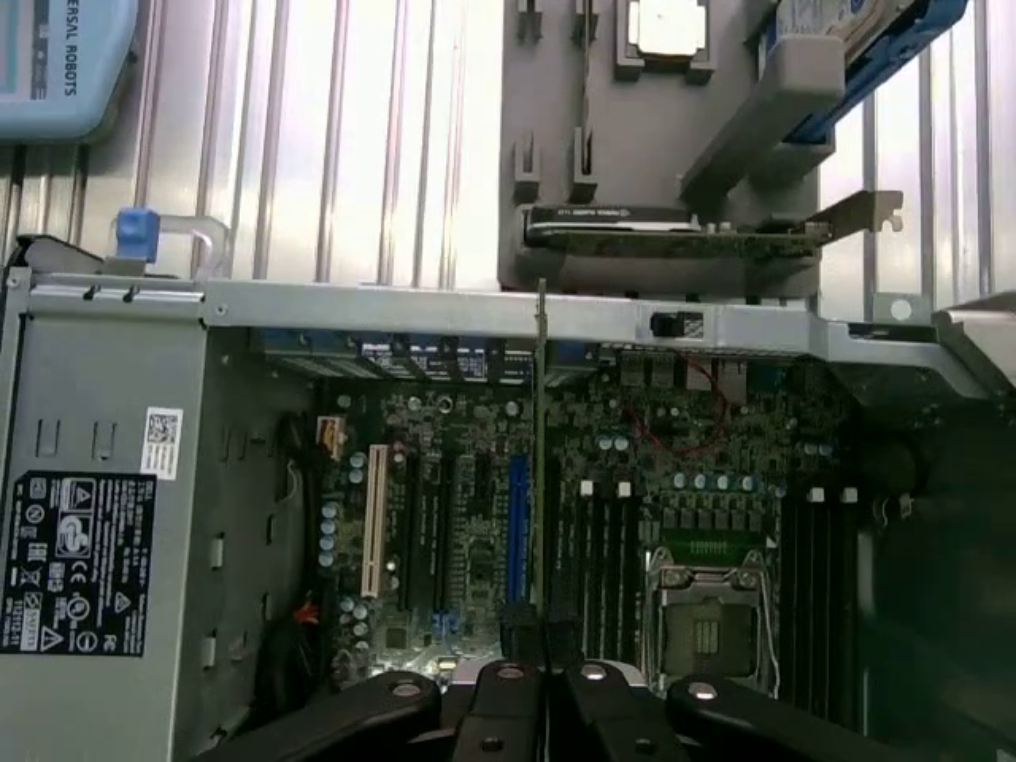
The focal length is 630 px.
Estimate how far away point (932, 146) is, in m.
0.422
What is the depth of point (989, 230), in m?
0.418
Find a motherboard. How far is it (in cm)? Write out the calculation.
Position in the image: (675, 453)
Edges: (321, 514), (780, 521)
Size in the image = sqrt((780 - 321)^2 + (521 - 514)^2) = 459 px
Actual size: about 27.1 cm
Depth = focal length * actual size / size in the image = 630 * 27.1 / 459 = 37.2 cm
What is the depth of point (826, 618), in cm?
36.9
